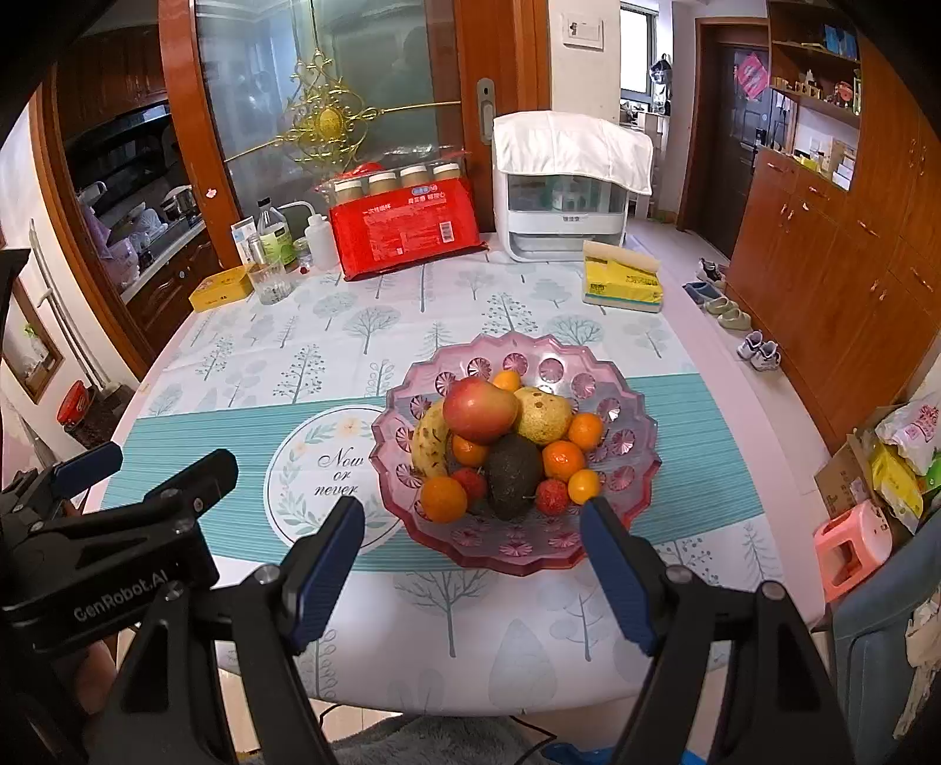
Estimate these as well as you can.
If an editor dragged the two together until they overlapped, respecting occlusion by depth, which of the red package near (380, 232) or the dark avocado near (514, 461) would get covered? The red package
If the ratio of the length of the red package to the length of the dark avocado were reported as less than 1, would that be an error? Yes
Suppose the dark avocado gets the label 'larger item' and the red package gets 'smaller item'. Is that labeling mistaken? Yes
